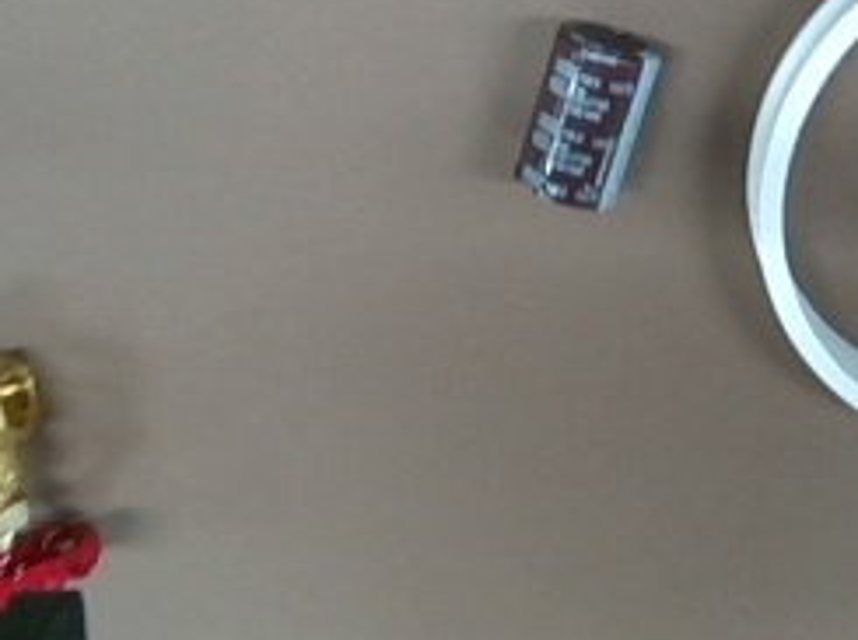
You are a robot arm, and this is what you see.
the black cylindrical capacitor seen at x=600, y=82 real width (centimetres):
3
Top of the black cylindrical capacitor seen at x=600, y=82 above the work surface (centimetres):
3
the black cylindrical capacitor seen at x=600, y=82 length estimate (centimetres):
5
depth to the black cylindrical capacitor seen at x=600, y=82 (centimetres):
37
